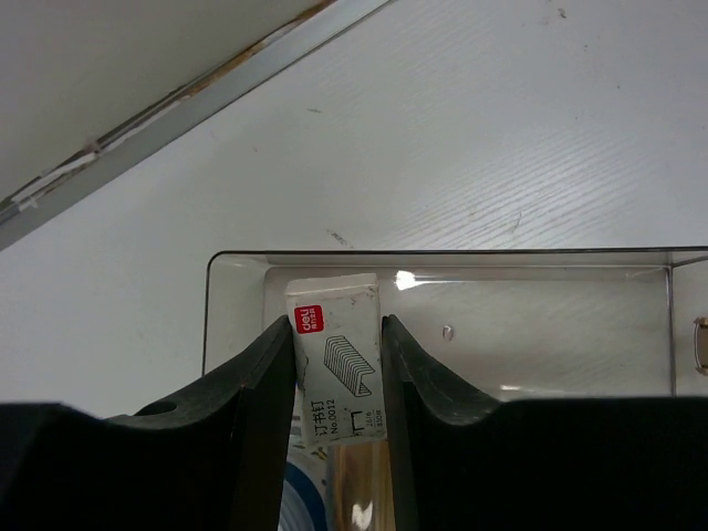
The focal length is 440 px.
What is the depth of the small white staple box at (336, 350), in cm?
14.0
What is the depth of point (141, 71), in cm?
29.0
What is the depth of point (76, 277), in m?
0.31
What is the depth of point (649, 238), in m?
0.22
